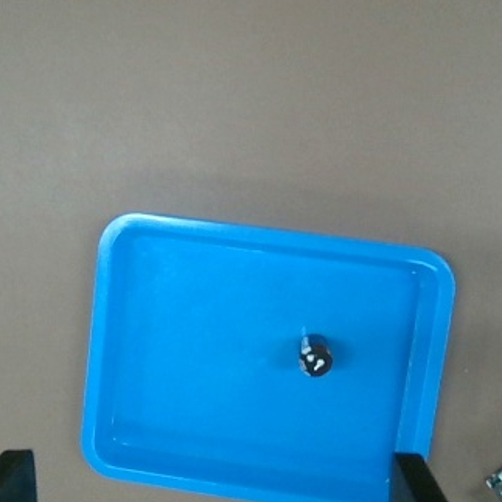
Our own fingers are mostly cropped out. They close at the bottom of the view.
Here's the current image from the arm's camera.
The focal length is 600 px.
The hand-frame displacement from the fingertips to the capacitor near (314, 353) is 6.8 centimeters to the right, 5.7 centimeters down and 37.8 centimeters forward.
